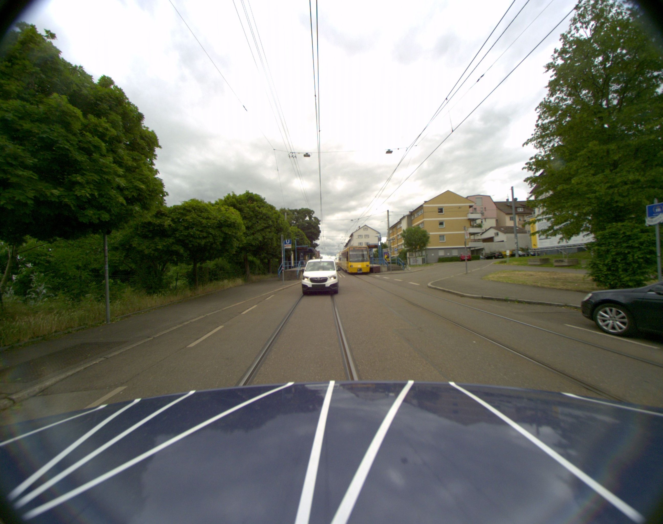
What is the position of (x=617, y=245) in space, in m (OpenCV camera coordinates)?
(9.66, -0.65, 7.91)

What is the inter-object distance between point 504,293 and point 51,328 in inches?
594

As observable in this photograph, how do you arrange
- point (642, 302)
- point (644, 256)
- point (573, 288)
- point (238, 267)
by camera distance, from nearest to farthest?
point (642, 302) < point (644, 256) < point (573, 288) < point (238, 267)

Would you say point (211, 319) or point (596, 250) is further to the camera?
point (596, 250)

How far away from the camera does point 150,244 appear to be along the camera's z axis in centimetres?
902

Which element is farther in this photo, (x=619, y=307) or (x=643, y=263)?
(x=643, y=263)

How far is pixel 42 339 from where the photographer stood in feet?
17.6

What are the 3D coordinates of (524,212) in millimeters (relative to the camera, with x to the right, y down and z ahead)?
(53090, -14421, 64527)

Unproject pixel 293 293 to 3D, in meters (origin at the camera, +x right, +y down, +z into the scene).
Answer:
(-2.26, 1.63, 13.39)

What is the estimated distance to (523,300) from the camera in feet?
28.7

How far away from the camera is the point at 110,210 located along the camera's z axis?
4564mm

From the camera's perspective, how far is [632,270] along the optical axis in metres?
7.43

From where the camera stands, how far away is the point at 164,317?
790cm

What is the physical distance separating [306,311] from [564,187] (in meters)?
11.8

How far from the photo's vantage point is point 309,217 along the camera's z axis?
210 feet

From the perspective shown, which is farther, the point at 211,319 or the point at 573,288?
the point at 573,288

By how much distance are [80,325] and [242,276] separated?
1341 centimetres

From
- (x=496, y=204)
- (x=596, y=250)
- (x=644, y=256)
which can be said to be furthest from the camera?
(x=496, y=204)

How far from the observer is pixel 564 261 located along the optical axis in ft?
68.0

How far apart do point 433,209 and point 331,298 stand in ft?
136

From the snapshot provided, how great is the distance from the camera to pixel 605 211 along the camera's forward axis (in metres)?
8.81

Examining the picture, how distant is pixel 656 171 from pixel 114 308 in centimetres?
2019

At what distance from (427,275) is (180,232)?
20.1 m
